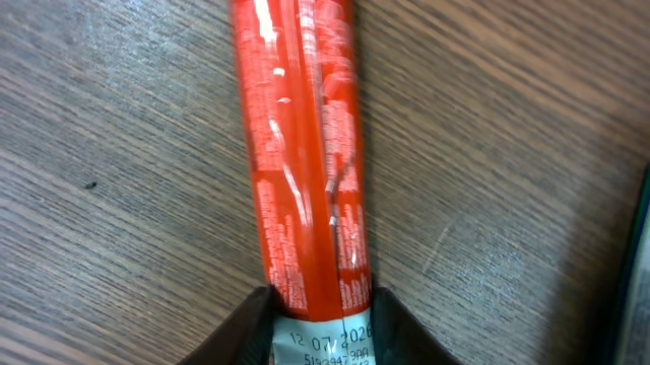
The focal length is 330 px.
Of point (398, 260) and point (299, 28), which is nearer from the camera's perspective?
point (299, 28)

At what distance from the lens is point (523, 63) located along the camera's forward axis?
89 millimetres

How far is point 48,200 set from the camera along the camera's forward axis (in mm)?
93

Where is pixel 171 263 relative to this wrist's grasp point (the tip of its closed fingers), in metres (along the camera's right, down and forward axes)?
(-0.044, -0.011, 0.001)

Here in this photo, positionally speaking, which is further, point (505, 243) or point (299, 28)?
point (505, 243)

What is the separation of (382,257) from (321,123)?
0.145 ft

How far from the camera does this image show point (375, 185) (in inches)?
3.67

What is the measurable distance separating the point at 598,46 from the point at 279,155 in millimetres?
91

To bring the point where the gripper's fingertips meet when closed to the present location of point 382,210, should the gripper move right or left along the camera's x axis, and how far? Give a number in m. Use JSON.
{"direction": "right", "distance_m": 0.017}

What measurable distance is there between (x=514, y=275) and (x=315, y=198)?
0.066 m

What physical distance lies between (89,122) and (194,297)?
5.7 centimetres

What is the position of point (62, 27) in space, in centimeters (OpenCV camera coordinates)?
(-6.9, -4.1, 8.6)

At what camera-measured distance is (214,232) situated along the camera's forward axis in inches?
3.71

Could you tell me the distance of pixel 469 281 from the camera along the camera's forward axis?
0.097 m

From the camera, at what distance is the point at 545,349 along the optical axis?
10.1 cm

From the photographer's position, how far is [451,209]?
3.71 inches

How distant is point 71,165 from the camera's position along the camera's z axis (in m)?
0.091

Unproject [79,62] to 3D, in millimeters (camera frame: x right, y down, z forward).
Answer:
(-65, -32, 88)

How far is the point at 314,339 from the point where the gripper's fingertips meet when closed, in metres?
0.012

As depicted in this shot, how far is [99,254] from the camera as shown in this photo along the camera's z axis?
0.095 metres

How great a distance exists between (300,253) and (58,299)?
0.076 meters

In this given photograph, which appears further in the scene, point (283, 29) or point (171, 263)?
point (171, 263)

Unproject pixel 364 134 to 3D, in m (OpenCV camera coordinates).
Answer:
(0.012, -0.013, 0.091)
